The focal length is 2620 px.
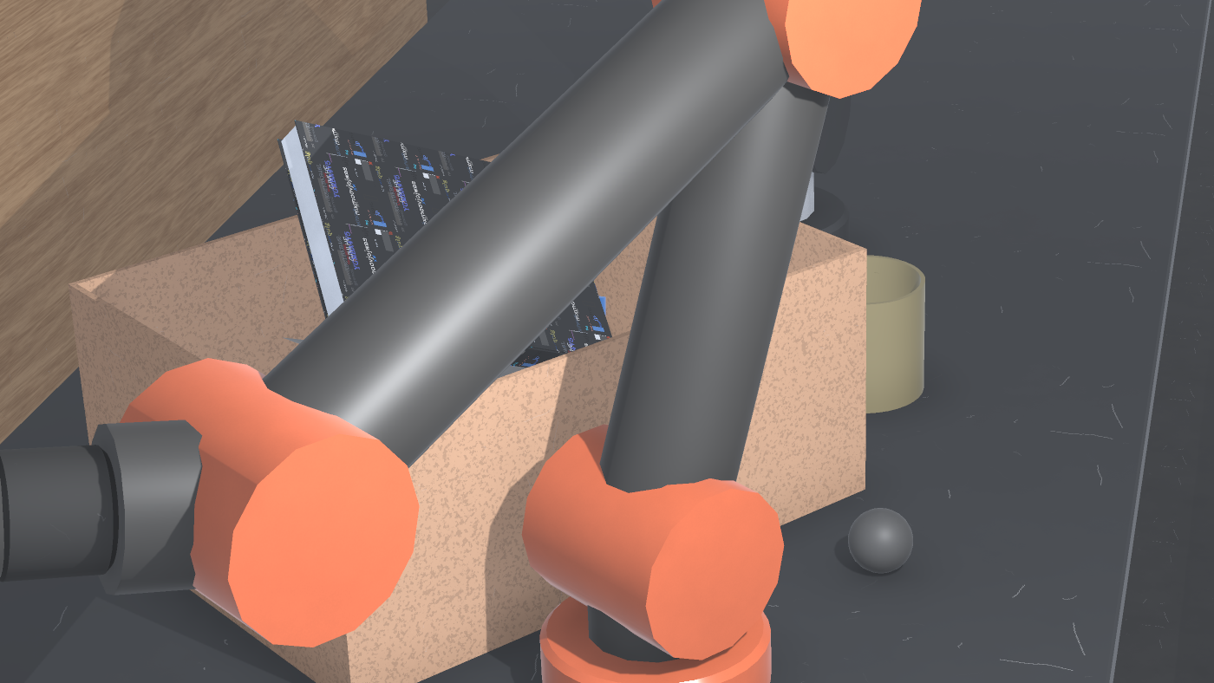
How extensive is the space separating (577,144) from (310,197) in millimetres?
333

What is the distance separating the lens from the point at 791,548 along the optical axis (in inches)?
64.68

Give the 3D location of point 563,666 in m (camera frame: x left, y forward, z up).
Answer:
(0.024, 1.462, -0.181)

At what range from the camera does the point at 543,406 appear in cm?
151.0

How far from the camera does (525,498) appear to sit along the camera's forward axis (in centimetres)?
152.4

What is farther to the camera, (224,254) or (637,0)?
(637,0)

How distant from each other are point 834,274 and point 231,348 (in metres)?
0.40

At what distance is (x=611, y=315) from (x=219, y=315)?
0.31m

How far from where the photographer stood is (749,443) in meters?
1.63

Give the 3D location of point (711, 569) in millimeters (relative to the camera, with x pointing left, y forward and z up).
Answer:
(-57, 1427, -125)

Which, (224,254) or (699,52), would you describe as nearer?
(699,52)

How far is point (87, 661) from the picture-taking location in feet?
5.08

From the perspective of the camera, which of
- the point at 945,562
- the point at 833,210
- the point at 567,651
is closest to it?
the point at 567,651

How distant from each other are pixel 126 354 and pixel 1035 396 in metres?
0.64

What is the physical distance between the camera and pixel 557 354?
1627 millimetres

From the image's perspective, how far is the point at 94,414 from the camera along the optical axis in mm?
1662

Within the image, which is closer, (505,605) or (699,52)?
(699,52)

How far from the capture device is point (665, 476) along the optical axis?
1423mm

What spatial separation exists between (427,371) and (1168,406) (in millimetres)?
2262

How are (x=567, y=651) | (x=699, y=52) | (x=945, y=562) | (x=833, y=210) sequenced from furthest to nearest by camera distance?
1. (x=833, y=210)
2. (x=945, y=562)
3. (x=567, y=651)
4. (x=699, y=52)

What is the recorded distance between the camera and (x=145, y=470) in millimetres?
1136

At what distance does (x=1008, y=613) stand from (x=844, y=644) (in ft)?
0.34

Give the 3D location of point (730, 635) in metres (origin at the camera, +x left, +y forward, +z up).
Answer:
(-0.069, 1.454, -0.163)
